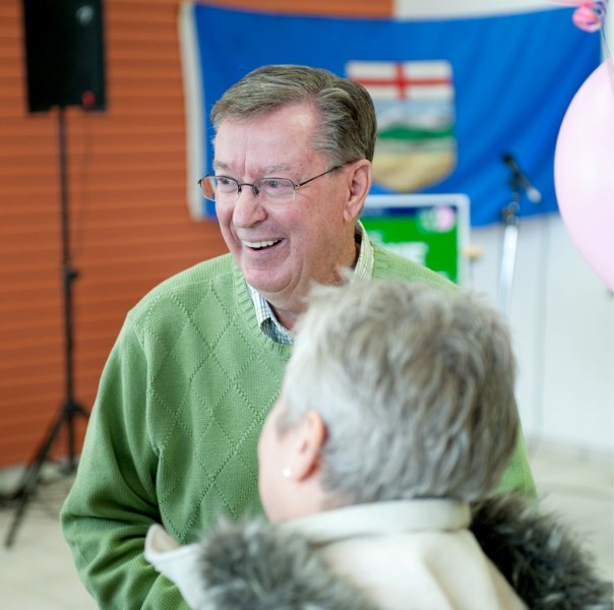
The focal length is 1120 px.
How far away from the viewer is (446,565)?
1161mm

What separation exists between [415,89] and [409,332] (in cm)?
513

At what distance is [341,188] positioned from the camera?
1876 millimetres

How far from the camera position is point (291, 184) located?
1.80 metres

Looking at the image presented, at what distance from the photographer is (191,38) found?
5676mm

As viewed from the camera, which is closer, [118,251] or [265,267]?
[265,267]

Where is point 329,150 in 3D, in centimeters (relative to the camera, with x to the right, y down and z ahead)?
(4, -25, 184)

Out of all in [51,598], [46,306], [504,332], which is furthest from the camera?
[46,306]

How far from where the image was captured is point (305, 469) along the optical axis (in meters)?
1.17

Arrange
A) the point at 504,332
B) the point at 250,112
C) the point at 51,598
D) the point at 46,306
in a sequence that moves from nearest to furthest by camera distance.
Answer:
the point at 504,332
the point at 250,112
the point at 51,598
the point at 46,306

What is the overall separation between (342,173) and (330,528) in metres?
0.85

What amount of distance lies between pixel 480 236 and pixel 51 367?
2.45 meters

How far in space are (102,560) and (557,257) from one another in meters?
4.61

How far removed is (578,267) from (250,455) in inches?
172

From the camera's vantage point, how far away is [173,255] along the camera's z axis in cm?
580

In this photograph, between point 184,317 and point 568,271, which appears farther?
point 568,271

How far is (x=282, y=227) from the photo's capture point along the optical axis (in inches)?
71.2

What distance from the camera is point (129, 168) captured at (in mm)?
5652

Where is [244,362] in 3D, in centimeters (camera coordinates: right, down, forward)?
(-10, 10, 185)

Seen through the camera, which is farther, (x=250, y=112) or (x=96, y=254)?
(x=96, y=254)

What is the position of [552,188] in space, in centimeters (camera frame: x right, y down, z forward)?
(131, -62, 596)

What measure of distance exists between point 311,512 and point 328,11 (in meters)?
5.45

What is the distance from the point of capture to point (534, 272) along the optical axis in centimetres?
609
